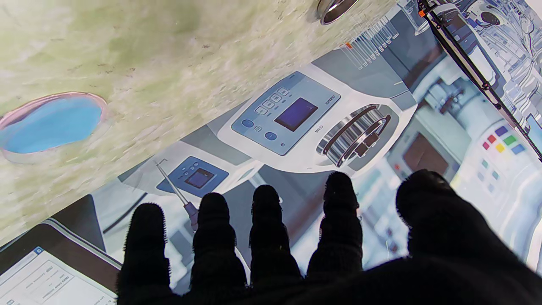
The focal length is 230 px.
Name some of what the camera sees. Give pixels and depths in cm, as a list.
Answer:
- blue-centred disc (51, 123): 20.1 cm

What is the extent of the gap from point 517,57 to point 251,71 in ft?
6.942

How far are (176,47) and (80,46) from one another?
8.7 centimetres

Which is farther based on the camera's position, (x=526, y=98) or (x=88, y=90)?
(x=526, y=98)

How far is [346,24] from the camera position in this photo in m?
0.603

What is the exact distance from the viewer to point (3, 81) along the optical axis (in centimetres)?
14.6

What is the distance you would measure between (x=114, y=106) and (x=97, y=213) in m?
0.343

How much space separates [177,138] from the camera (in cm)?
49.2

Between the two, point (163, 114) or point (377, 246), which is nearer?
point (163, 114)

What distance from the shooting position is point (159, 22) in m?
0.191

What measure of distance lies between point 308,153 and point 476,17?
1793 mm

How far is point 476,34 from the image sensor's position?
1.423 meters

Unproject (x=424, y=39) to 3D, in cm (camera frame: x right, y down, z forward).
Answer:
(72.2, -52.7, 106.5)

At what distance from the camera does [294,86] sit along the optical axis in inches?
28.07

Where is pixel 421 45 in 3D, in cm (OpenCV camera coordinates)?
(69.0, -48.9, 104.5)

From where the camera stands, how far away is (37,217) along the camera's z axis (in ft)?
1.171

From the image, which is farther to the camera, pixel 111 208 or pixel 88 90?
pixel 111 208

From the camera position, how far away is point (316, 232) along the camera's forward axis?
0.578 meters
